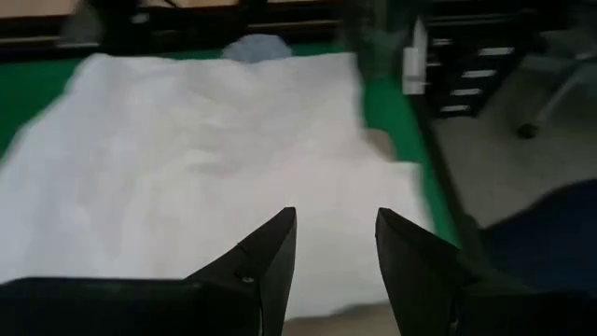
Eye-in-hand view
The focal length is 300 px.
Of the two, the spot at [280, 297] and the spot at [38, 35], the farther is the spot at [38, 35].
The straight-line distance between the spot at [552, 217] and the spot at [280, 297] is 48.7 centimeters.
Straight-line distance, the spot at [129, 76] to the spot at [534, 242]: 50.1 centimeters.
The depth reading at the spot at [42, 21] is 42.5 centimeters.
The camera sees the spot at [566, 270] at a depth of 36.0 centimeters.
